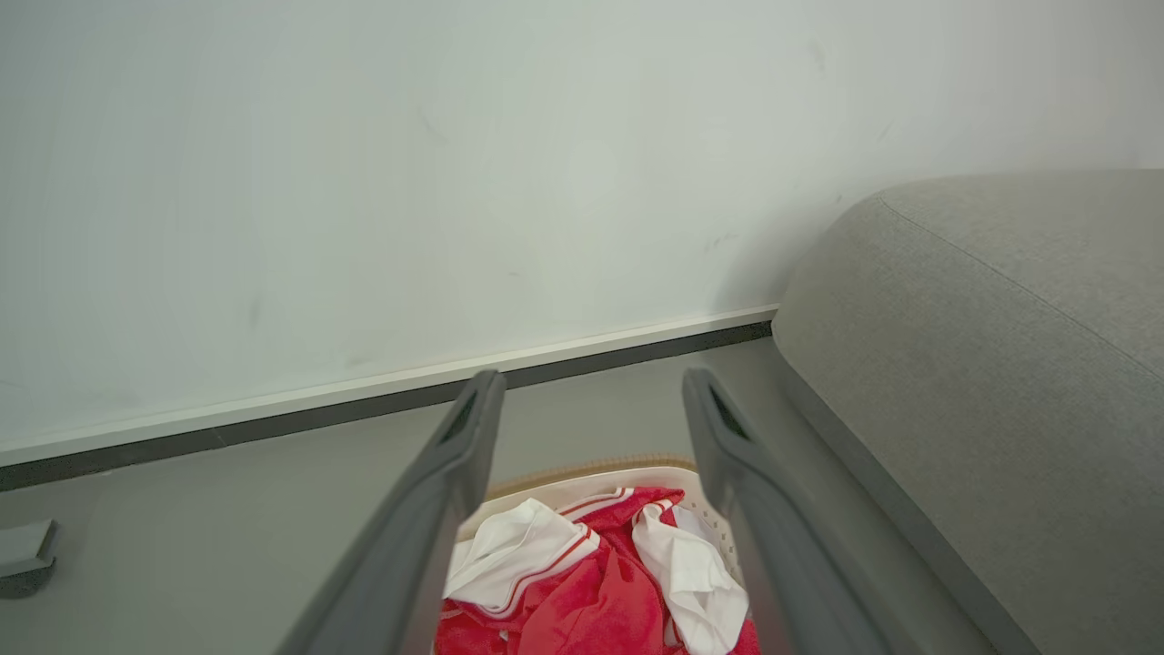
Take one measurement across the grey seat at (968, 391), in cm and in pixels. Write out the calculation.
Real size ≈ 46.4 cm
Endpoints: (968, 177), (968, 613)
Size in the image = 613 − 177 = 436 px
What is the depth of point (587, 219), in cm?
53.0
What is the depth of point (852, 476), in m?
0.576
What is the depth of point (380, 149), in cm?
40.8
